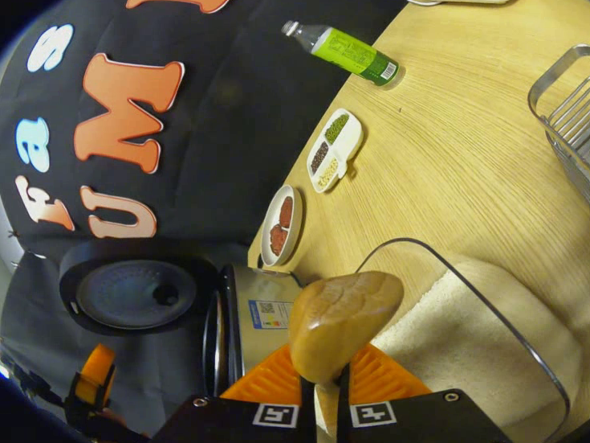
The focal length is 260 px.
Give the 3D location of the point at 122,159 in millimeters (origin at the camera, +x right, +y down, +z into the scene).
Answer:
(-510, -199, 607)

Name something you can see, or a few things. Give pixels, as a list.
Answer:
- spoon [339, 319]
- clear tub [480, 335]

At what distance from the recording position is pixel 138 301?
33.7 cm

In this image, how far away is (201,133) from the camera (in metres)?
0.62

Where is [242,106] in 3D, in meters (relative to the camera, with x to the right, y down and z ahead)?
(-0.140, -0.324, 0.577)

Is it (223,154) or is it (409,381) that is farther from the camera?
(223,154)

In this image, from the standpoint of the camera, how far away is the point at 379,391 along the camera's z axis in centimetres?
7.9

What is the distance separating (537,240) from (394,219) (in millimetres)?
178

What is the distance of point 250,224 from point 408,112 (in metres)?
0.69

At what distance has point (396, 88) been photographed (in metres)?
0.34

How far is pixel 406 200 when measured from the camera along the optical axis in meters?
0.28

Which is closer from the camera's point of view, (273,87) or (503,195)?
(503,195)

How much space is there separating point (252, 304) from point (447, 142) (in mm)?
300

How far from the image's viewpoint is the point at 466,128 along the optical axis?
21.2 centimetres

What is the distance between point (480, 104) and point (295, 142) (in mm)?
534

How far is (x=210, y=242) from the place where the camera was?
36.41 inches

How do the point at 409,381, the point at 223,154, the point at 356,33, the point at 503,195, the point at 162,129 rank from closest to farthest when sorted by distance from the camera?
the point at 409,381, the point at 503,195, the point at 356,33, the point at 162,129, the point at 223,154

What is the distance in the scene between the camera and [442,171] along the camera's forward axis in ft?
0.78
